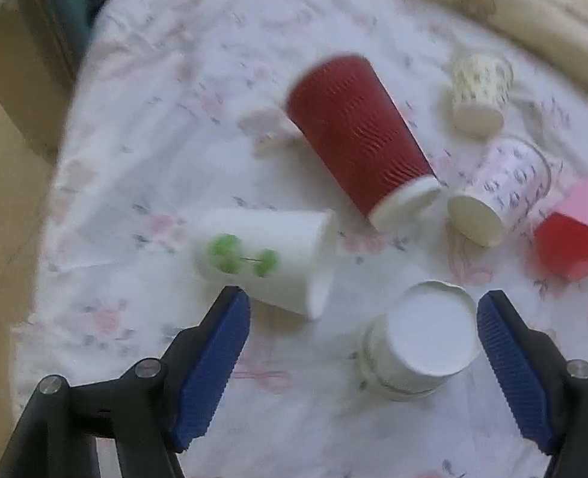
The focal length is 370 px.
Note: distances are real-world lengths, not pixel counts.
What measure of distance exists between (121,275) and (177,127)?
0.143 meters

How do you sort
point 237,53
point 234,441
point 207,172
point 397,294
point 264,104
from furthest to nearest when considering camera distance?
point 237,53, point 264,104, point 207,172, point 397,294, point 234,441

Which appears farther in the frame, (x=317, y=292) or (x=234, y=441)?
(x=317, y=292)

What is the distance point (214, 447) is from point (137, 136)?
26.3cm

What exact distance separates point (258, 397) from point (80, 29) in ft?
1.653

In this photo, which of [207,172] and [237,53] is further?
[237,53]

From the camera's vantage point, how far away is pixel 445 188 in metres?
0.301

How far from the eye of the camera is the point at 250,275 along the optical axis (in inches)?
8.64

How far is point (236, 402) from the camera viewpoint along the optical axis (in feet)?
0.751

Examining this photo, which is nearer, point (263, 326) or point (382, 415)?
point (382, 415)

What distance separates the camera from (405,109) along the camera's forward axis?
1.136 ft

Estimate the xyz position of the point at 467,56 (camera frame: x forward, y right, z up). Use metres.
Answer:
(0.309, 0.170, 0.183)

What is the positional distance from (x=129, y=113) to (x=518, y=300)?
39.1 centimetres

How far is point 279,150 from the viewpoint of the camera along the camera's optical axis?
1.065ft

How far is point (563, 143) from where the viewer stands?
304 millimetres

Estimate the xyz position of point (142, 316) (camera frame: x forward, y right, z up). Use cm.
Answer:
(25.5, -11.3, -5.8)

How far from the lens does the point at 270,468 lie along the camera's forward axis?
0.679 ft

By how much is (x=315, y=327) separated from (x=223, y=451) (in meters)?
0.110

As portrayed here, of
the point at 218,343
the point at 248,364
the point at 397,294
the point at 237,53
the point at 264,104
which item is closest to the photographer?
the point at 218,343

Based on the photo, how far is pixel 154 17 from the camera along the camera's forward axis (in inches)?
16.32

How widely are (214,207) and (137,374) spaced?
9.04 inches

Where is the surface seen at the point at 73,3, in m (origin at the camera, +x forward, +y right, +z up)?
(0.360, -0.318, 0.295)

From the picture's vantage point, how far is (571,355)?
0.727ft
